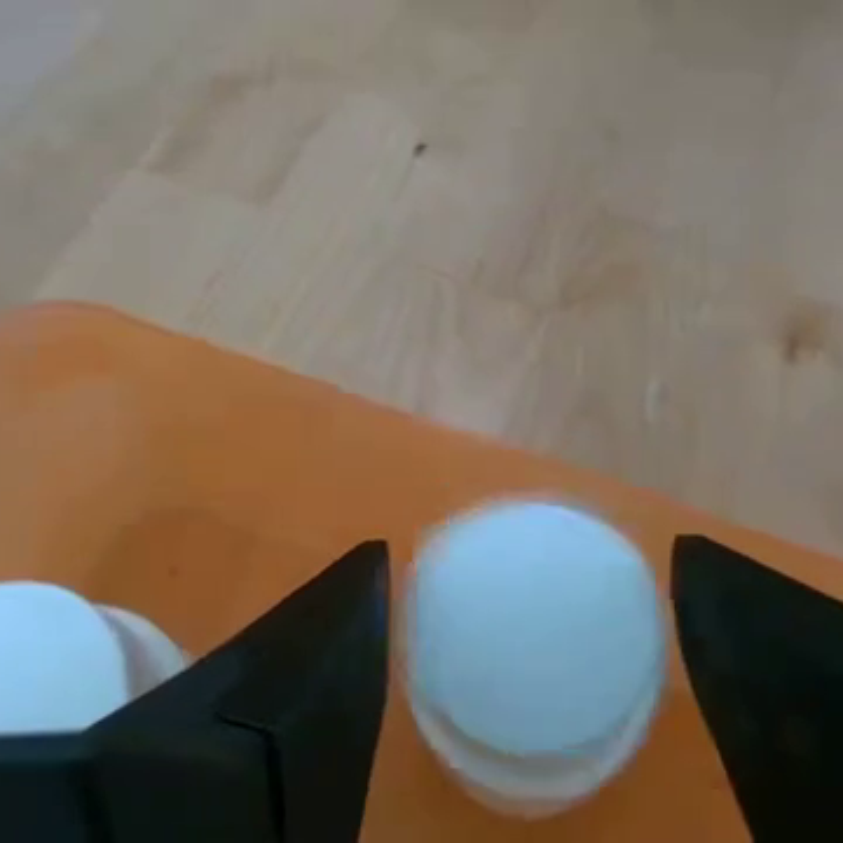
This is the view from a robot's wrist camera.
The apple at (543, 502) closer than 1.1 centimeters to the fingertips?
I can't spot any apple.

Point to a pill bottle, then give the depth in cm.
(537, 638), 8.8 centimeters

